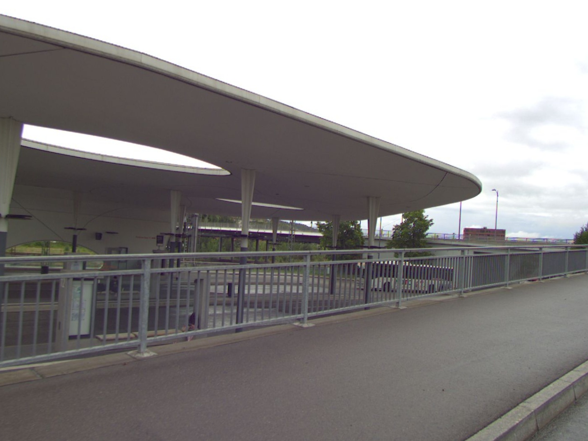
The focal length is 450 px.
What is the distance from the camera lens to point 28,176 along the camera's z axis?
25.6 metres

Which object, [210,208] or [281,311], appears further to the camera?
[210,208]

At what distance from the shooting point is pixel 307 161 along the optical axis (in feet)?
57.3

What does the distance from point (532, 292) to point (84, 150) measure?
20.1 metres

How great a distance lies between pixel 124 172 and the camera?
79.4 ft

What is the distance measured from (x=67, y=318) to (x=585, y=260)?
17399mm

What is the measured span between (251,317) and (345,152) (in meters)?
10.9

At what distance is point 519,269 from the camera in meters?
12.2

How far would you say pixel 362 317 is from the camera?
26.6 m

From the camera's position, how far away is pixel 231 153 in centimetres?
1600

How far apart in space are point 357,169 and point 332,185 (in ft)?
11.9

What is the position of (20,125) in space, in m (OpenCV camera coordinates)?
(-8.03, -2.70, 12.48)

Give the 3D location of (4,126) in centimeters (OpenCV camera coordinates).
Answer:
(-831, -260, 1211)

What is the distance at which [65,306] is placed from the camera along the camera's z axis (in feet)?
42.4

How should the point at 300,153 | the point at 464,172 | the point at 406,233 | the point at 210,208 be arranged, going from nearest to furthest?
the point at 300,153
the point at 464,172
the point at 210,208
the point at 406,233

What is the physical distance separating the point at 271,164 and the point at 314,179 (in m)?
3.76

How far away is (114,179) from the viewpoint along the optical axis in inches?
991

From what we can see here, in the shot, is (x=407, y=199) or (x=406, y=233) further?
(x=406, y=233)

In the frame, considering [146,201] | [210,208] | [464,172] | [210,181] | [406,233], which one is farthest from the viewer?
[406,233]

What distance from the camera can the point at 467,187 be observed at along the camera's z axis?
2449 centimetres

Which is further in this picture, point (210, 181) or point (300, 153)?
point (210, 181)

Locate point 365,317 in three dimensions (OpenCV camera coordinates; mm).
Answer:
(4093, 5500, 26648)

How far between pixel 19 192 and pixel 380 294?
1542 inches
